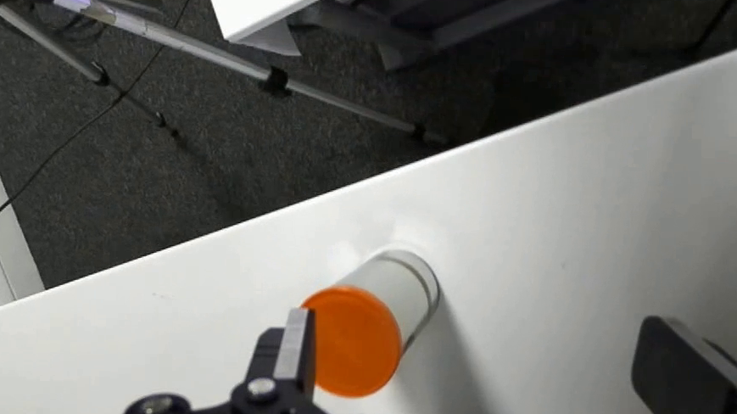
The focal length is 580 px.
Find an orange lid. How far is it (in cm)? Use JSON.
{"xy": [358, 335], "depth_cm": 37.9}
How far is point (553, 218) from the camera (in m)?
0.442
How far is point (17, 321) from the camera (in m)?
0.696
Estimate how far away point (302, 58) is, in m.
1.430
